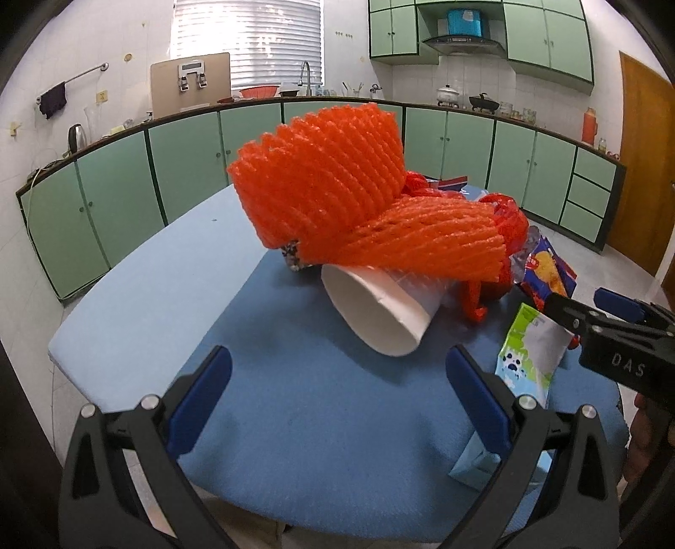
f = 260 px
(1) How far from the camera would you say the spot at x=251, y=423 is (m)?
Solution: About 0.123 meters
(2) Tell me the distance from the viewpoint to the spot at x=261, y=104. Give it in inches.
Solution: About 51.4 inches
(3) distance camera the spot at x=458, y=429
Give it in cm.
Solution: About 11.5 centimeters
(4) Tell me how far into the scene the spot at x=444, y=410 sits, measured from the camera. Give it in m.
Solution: About 0.126 meters
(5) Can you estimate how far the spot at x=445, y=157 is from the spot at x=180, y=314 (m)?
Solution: About 2.528 meters
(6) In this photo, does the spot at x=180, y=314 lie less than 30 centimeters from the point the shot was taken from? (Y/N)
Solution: Y
